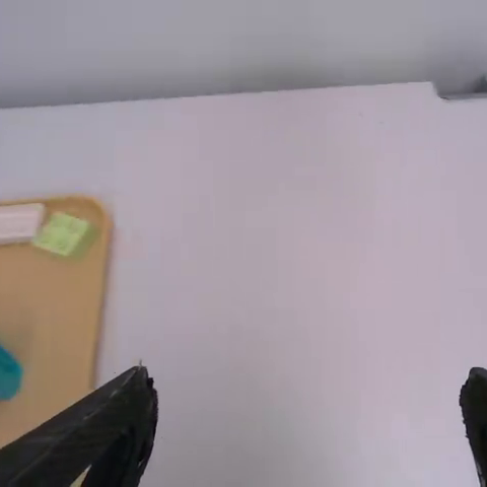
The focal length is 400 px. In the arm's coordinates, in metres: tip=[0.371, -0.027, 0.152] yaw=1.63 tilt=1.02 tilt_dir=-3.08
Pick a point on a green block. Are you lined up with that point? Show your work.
Green block: at (65, 235)
Where the gripper would land if lowered straight down: (305, 456)
Offset right in the picture ≈ -0.185 m
Offset up in the picture ≈ 0.148 m
Picture right, in the arm's axes = (cos(yaw), sin(yaw)) = (cos(1.63), sin(1.63)) = (-0.059, 0.998)
Picture up, in the arm's axes = (-sin(yaw), cos(yaw)) = (-0.998, -0.059)
Move = offset right * picture right + offset up * picture up = -0.185 * (-0.059, 0.998) + 0.148 * (-0.998, -0.059) = (-0.137, -0.193) m
New position = tip + move = (0.371, -0.027) + (-0.137, -0.193) = (0.234, -0.220) m
Distance to move = sqrt((-0.137)^2 + (-0.193)^2) = 0.237 m
Lined up (within 0.02 m)? 0.237 >= 0.02, so no
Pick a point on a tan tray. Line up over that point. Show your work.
Tan tray: at (36, 299)
Where the gripper would land if lowered straight down: (305, 456)
Offset right in the picture ≈ -0.203 m
Offset up in the picture ≈ 0.103 m
Picture right, in the arm's axes = (cos(yaw), sin(yaw)) = (cos(1.63), sin(1.63)) = (-0.059, 0.998)
Picture up, in the arm's axes = (-sin(yaw), cos(yaw)) = (-0.998, -0.059)
Move = offset right * picture right + offset up * picture up = -0.203 * (-0.059, 0.998) + 0.103 * (-0.998, -0.059) = (-0.091, -0.209) m
New position = tip + move = (0.371, -0.027) + (-0.091, -0.209) = (0.280, -0.236) m
Distance to move = sqrt((-0.091)^2 + (-0.209)^2) = 0.228 m
Already lined up (within 0.02 m)? 0.228 >= 0.02, so no
